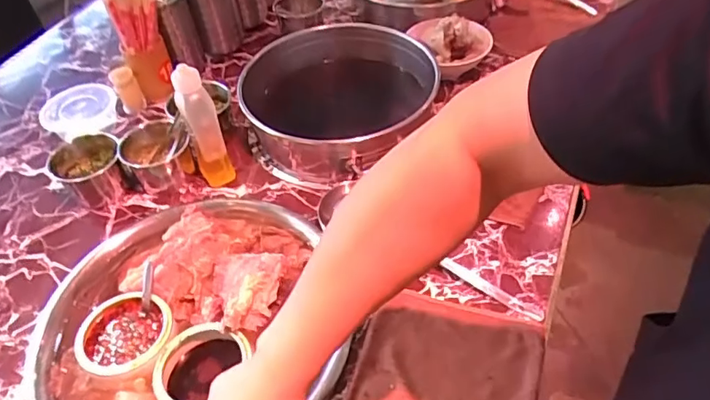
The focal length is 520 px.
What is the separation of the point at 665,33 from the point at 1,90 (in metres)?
1.243

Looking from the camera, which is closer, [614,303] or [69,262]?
[69,262]

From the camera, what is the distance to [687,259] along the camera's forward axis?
1.773 meters

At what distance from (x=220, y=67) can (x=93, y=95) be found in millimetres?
261

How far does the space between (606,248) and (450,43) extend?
1084 mm

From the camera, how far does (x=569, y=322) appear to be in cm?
175.5

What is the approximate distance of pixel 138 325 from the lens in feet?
2.394

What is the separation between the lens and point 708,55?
227 millimetres

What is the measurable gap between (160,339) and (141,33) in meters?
0.558

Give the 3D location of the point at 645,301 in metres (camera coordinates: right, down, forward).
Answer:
(0.993, 0.345, 1.776)

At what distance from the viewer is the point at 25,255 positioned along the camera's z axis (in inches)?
32.24

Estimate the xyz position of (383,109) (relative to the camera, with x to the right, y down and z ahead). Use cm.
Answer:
(6.1, -19.7, 112.8)

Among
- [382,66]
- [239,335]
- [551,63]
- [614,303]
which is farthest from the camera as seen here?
[614,303]

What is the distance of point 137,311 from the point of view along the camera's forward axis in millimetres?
738

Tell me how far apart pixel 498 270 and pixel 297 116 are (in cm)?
62.2

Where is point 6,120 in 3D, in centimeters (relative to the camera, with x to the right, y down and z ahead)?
(-70.0, -16.0, 104.3)

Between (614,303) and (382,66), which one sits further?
(614,303)

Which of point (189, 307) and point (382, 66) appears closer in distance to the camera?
point (189, 307)

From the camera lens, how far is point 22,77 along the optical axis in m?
1.129

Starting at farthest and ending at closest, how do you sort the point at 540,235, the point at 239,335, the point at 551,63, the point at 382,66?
the point at 382,66 > the point at 540,235 > the point at 239,335 > the point at 551,63

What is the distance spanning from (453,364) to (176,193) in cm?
53.8

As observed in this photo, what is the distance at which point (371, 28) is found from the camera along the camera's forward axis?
1021 millimetres

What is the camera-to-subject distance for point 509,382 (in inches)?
25.51
